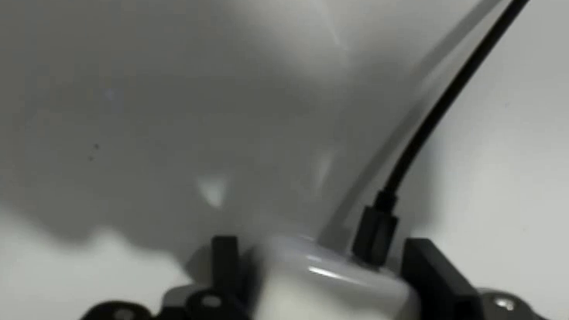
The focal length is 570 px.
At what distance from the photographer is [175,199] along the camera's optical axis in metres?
0.167

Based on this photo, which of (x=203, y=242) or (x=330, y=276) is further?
(x=203, y=242)

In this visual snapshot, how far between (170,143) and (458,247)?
0.310ft

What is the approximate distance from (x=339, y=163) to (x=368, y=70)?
1.12 inches

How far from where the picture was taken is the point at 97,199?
0.163 meters

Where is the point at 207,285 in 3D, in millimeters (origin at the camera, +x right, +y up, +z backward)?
(-23, -38, -170)

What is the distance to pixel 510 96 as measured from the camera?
17.9 centimetres

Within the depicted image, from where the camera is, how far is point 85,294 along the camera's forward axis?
165mm

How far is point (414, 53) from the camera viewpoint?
6.83 inches

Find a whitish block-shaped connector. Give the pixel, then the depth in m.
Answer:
(330, 314), 0.150 m

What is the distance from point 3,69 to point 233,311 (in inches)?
3.81

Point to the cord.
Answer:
(474, 61)

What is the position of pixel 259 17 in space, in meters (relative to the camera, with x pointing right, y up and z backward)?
(-0.007, 0.040, -0.165)

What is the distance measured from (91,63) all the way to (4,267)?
2.60 inches

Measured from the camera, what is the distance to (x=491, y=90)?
17.8 centimetres

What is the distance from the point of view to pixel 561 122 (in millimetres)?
183

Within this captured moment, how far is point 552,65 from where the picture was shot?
0.592 ft
